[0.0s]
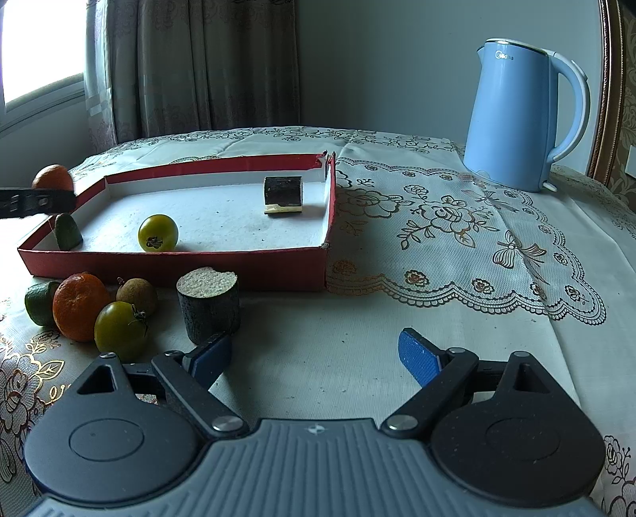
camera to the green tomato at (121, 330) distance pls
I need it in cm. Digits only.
13.3
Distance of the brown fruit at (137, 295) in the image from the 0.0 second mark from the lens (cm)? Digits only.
16.1
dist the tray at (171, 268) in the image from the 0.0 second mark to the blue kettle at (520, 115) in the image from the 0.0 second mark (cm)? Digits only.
46.1
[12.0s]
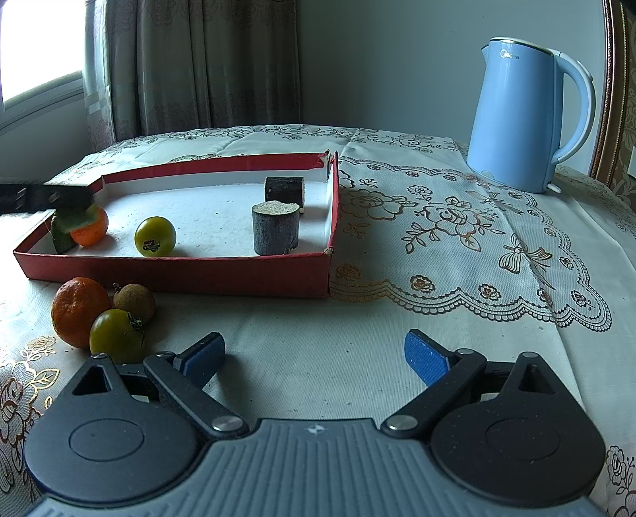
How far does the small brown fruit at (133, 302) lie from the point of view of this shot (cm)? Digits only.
15.3
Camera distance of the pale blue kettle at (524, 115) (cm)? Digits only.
30.1
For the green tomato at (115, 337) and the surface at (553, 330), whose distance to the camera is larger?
surface at (553, 330)
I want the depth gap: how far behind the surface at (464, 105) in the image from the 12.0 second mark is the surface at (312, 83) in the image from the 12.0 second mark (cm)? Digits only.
30.4
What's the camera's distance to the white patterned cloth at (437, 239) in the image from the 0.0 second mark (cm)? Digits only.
24.6
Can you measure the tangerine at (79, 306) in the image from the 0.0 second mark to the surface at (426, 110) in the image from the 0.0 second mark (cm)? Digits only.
114.2
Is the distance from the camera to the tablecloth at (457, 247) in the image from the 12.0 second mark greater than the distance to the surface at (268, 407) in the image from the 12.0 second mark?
Yes.
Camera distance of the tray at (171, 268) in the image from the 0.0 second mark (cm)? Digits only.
17.9
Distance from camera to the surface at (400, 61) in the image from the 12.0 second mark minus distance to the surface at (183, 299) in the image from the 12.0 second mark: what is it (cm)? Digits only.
70.1
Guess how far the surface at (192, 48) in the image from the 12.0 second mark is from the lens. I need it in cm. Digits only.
73.7
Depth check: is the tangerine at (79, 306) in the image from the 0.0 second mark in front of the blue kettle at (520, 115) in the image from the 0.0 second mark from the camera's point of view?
Yes.
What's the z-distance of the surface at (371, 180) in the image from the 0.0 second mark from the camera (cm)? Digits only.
35.3
